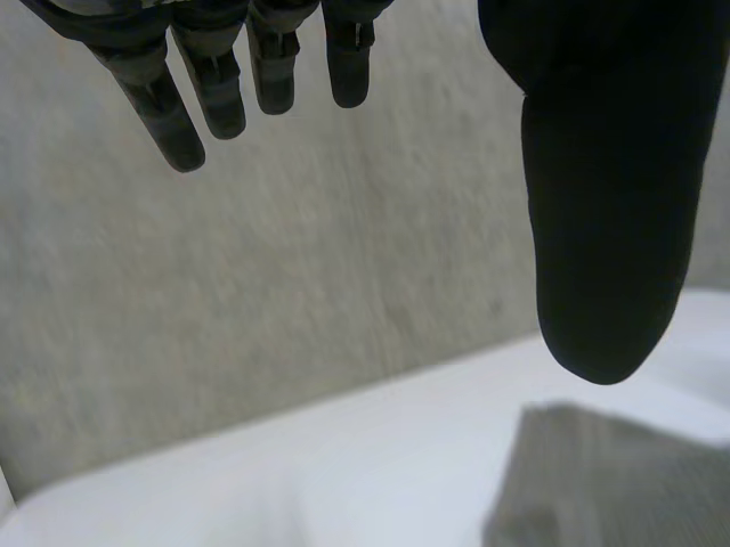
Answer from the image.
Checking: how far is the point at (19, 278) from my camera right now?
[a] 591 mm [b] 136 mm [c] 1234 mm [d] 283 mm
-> [a] 591 mm
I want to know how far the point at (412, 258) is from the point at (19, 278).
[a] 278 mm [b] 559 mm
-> [b] 559 mm
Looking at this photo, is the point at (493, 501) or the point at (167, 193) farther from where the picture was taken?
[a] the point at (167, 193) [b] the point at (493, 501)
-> [a] the point at (167, 193)
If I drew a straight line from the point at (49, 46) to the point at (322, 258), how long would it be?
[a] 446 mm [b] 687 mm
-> [a] 446 mm
